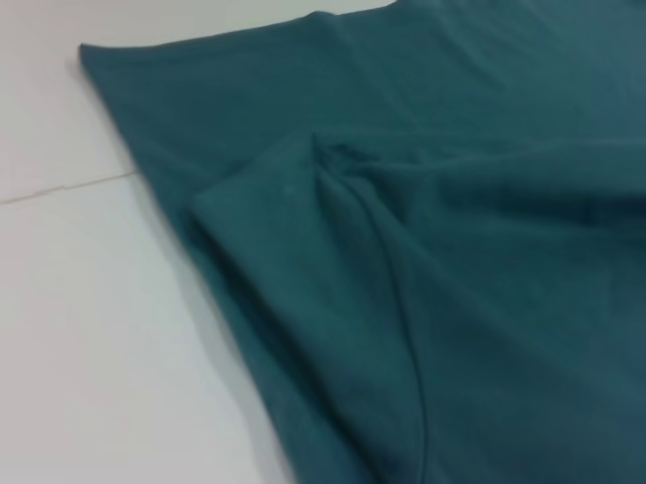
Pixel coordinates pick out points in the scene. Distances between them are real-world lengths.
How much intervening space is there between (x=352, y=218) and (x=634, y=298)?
14.2cm

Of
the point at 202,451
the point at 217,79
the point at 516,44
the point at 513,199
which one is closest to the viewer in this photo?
the point at 202,451

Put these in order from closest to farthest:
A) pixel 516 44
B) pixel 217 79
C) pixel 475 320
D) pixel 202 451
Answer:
pixel 202 451, pixel 475 320, pixel 217 79, pixel 516 44

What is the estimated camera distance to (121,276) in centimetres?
28.9

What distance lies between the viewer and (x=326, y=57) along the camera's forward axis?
0.44m

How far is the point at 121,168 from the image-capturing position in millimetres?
345

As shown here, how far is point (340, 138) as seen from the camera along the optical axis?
37.5cm

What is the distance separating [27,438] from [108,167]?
0.16 meters

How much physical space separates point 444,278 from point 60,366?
0.571ft

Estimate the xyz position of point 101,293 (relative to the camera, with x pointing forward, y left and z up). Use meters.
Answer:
(0.281, 0.097, -0.022)

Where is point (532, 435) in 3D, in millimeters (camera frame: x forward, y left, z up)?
(241, -84, -74)

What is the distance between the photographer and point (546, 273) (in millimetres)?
295

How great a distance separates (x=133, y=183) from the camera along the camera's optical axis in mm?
337

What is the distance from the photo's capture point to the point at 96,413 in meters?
0.24

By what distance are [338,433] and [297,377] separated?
2.9 cm

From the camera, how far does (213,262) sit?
29.6 cm

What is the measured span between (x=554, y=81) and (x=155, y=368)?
0.35 meters

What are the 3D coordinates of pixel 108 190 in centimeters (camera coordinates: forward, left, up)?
(33.1, 11.1, 3.0)

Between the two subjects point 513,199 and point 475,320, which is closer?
point 475,320

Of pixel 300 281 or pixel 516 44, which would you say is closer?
pixel 300 281

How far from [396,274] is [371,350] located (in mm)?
46

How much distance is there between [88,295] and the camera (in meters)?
0.28
